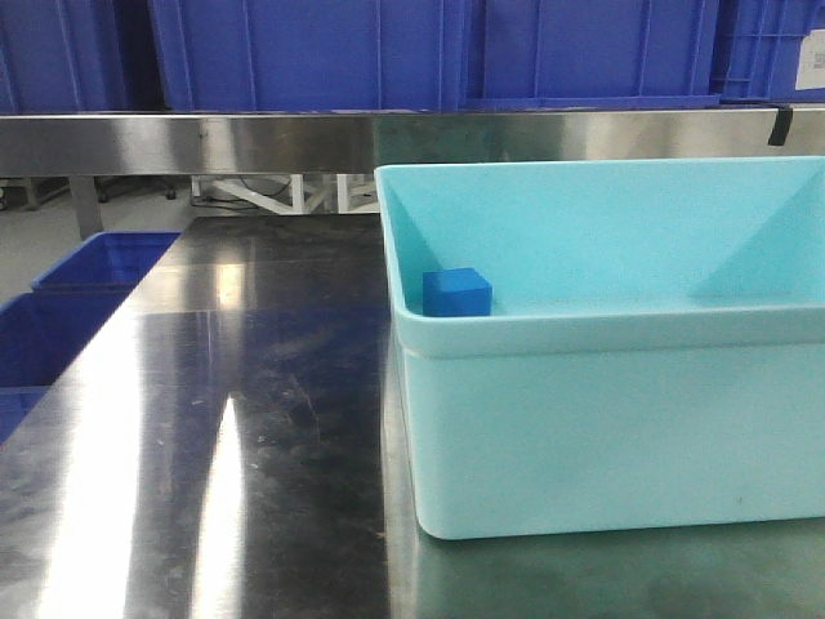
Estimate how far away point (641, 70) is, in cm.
82.4
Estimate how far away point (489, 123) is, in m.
0.641
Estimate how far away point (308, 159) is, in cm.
64.5
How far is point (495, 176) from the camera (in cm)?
42.7
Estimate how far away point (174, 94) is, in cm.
69.6
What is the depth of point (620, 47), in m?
0.813
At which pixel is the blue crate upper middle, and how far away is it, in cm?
(209, 56), 68.0 cm
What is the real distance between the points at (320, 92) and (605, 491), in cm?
57.6
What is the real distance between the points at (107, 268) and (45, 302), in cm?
36.5
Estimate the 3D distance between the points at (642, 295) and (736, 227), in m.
0.080
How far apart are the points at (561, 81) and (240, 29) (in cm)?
40.2
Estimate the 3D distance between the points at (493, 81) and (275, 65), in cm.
28.1
